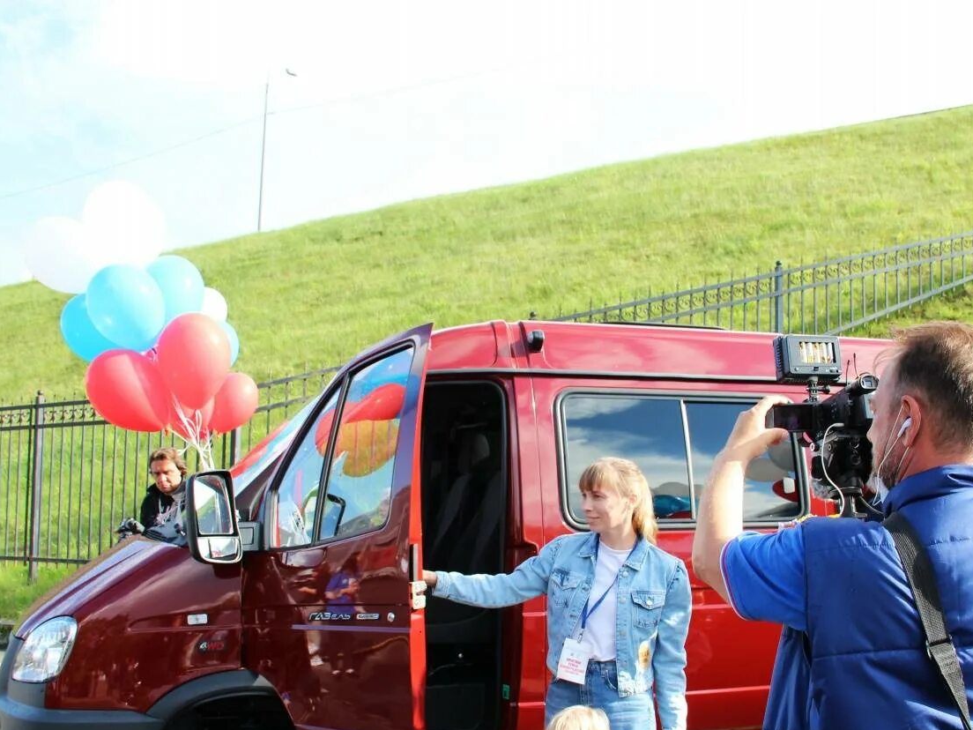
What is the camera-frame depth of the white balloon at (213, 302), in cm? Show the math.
Edge pixels: (214, 288), (214, 320)
Actual size across the view ≈ 32.0 cm
Size in pixels = 320 - 288 = 32 px
Focal length ≈ 1060 px
Distance = focal length · actual size / size in pixels = 1060 · 32.0 / 32 = 1060.0 cm
